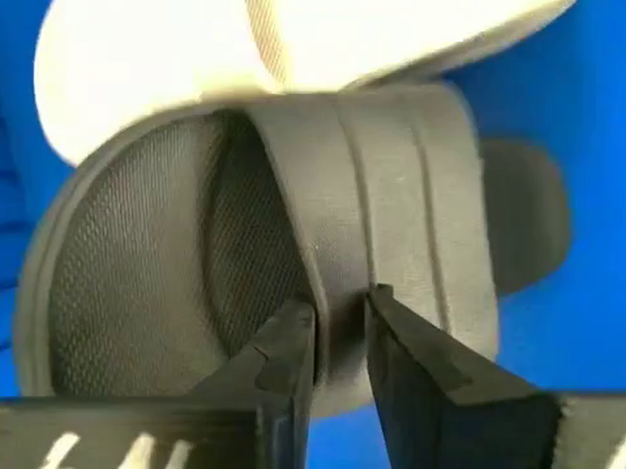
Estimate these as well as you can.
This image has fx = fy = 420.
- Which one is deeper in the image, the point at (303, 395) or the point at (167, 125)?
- The point at (167, 125).
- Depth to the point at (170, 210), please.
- Approx. 130 mm.
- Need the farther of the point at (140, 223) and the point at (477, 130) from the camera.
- The point at (477, 130).
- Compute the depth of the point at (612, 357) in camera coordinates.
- Approx. 242 mm.
